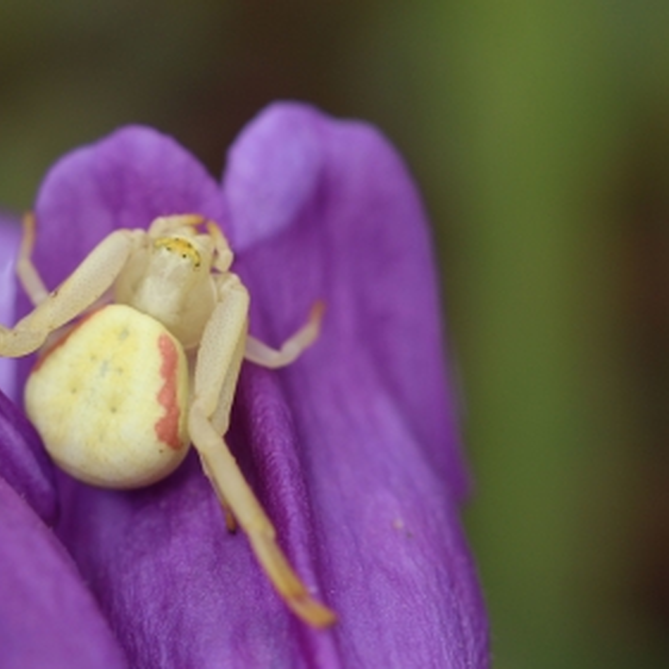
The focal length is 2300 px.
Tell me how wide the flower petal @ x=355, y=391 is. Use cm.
0.7
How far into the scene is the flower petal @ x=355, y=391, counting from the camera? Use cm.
7.7
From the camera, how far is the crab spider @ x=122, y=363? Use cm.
6.7
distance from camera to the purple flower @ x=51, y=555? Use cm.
6.2
